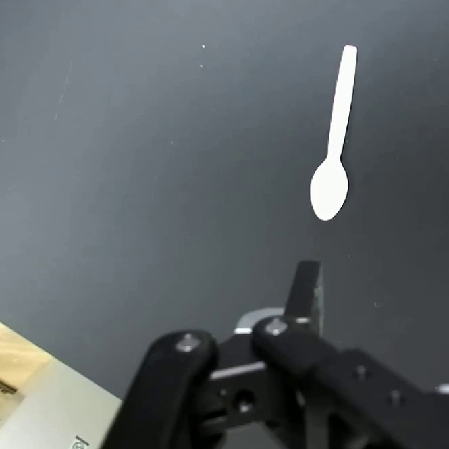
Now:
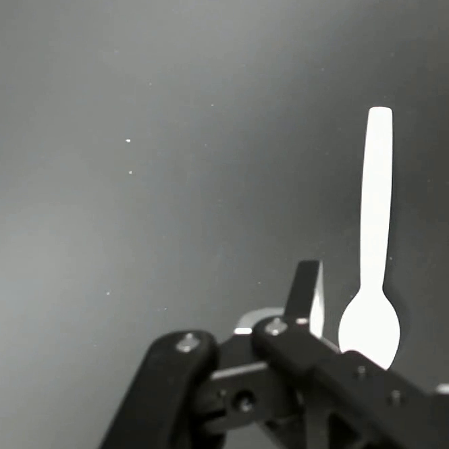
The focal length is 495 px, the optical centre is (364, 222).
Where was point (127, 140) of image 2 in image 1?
[202, 45]
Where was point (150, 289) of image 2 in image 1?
[198, 143]
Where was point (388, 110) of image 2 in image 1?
[354, 49]
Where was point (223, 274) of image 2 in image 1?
[245, 139]
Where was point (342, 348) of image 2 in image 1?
[312, 197]
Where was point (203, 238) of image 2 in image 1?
[236, 113]
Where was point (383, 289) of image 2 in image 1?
[340, 161]
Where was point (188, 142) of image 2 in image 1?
[237, 52]
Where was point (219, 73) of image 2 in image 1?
[261, 13]
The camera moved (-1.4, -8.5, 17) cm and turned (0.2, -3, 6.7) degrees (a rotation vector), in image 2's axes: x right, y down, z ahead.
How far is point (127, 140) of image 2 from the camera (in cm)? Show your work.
Same point in image 1: (202, 45)
Lens distortion: small
Without the rotation = (202, 45) rotated by (-0.2, 3, -6.7) degrees = (211, 68)
Disparity in x = 211 − 127 = 84 px
Pixels from centre = 211 − 364 = -153 px
Depth = (focal length × move right − pixels from centre × move ahead) / disparity = (495 × (-1.4) − (-153) × 17) / 84 = (-693 − (-2601)) / 84 = 1908 / 84 = 22.7 cm
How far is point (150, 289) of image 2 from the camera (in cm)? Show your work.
Same point in image 1: (198, 143)
Lens distortion: small
Without the rotation = (198, 143) rotated by (-0.2, 3, -6.7) degrees = (219, 164)
Disparity in y = 164 − 289 = -125 px
Pixels from centre = 164 − 222 = -58 px
Depth = (focal length × move down − pixels from centre × move ahead) / disparity = (495 × (-8.5) − (-58) × 17) / (-125) = (-4207.5 − (-986)) / (-125) = -3221.5 / (-125) = 25.8 cm
